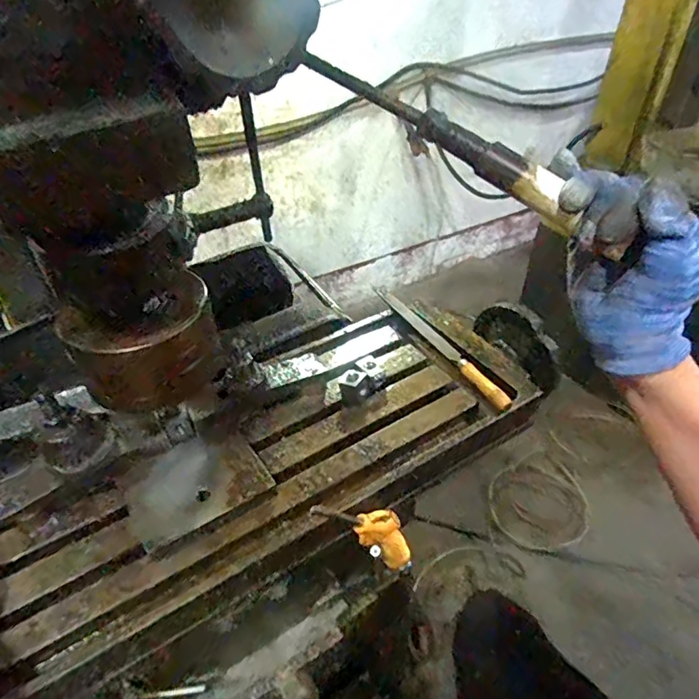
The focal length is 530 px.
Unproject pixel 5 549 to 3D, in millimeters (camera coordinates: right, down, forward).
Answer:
(-317, 184, 487)

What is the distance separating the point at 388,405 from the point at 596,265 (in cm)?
32.8

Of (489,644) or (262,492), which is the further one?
(489,644)

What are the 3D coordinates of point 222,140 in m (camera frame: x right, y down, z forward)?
(-0.380, -0.629, 1.591)

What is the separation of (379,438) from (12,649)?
0.372 m

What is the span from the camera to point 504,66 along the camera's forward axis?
2.034m

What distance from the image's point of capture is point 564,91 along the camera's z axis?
224.7cm

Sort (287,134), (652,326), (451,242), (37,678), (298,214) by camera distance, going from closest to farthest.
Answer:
(652,326) < (37,678) < (287,134) < (298,214) < (451,242)

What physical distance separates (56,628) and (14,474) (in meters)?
0.179

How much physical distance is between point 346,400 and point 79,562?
308mm

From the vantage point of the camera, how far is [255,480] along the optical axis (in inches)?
20.65

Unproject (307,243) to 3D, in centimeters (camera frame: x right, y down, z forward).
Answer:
(-15.9, -39.8, 198.5)

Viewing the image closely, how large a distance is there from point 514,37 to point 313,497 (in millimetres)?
2058

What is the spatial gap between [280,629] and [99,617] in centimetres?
21.2

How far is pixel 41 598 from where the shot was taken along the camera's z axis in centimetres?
46.0

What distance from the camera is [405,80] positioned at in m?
1.829

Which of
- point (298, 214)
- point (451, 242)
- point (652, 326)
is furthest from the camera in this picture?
point (451, 242)

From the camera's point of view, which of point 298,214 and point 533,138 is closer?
point 298,214

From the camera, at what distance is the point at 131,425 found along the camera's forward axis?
21.05 inches

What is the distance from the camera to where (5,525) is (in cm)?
50.4

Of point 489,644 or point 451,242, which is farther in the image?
point 451,242

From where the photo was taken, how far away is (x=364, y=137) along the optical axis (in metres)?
1.867

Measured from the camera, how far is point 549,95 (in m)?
2.224
